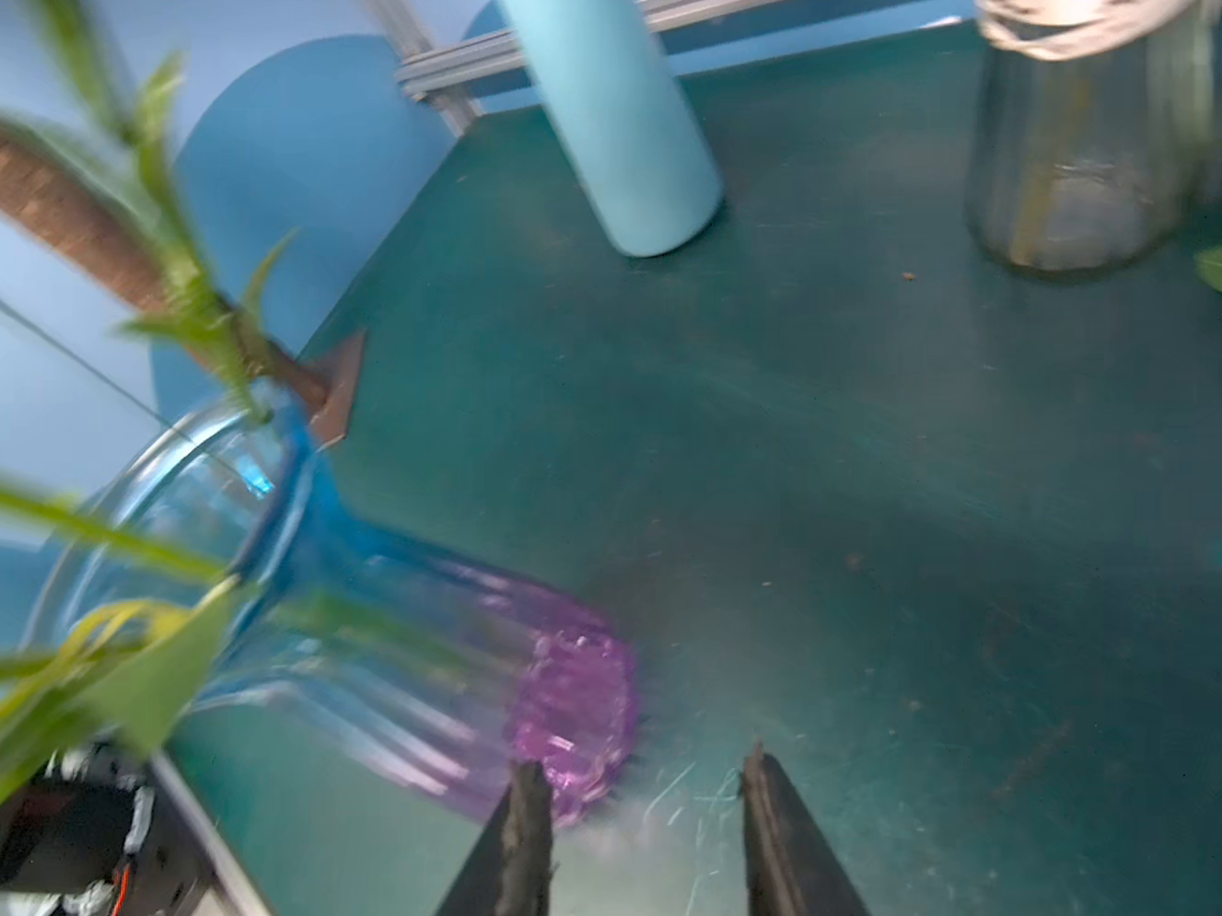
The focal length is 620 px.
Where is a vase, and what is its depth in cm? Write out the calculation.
Position in the image: (599, 67)
Edges: (546, 109), (664, 53)
Apparent size = √((664 − 546)² + (109 − 53)²) = 131 px
Real size ≈ 8.6 cm
Depth = focal length × real size ÷ apparent size = 620 × 8.6 ÷ 131 = 40.7 cm
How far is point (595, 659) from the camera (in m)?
0.324
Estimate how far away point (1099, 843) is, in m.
0.221
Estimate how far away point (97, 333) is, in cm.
61.7
